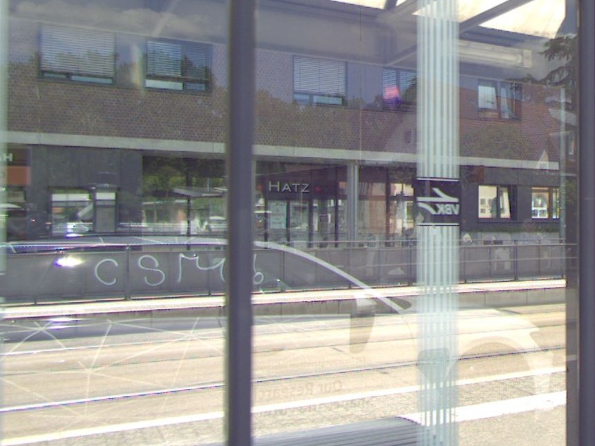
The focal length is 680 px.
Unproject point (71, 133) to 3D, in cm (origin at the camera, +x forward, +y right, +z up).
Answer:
(2180, -655, 257)

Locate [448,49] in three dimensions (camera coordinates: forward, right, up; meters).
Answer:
(2.39, 0.54, 0.60)

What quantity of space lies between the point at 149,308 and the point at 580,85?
9061mm

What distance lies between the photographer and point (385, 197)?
27375 millimetres

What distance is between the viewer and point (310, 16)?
4.06 metres

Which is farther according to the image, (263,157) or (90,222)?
(263,157)

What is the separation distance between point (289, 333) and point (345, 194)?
603 inches

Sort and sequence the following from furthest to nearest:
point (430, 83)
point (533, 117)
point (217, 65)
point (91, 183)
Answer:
point (533, 117)
point (91, 183)
point (430, 83)
point (217, 65)

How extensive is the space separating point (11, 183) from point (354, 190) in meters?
19.3

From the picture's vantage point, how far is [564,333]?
907 cm

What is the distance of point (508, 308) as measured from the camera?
463 inches

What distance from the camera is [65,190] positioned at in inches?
871

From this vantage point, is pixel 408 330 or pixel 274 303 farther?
pixel 274 303

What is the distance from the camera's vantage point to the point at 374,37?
414 centimetres

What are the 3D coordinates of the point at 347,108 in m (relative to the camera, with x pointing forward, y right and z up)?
(24.61, 1.86, 3.99)

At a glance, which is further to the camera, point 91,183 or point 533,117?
point 533,117

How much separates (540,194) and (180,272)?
19192mm

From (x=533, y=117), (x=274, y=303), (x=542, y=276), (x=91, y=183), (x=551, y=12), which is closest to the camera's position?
(x=551, y=12)

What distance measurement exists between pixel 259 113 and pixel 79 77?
548 centimetres

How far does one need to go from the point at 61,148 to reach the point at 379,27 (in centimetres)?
1906

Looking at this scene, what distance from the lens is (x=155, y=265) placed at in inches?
513

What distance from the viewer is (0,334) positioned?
33.7 feet

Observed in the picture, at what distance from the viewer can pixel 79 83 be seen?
21821 millimetres
